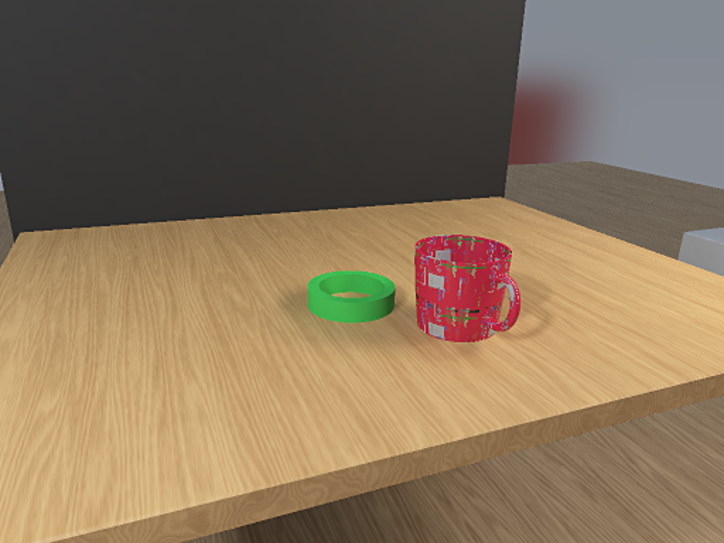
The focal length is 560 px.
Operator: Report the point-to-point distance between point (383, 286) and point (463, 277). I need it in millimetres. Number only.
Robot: 131
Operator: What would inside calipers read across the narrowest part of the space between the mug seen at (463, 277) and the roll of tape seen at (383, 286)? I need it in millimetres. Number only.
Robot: 30
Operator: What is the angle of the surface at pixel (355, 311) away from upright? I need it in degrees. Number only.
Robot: 0
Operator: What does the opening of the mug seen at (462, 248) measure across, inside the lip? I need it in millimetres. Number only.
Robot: 94
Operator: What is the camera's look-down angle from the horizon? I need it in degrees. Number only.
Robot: 20
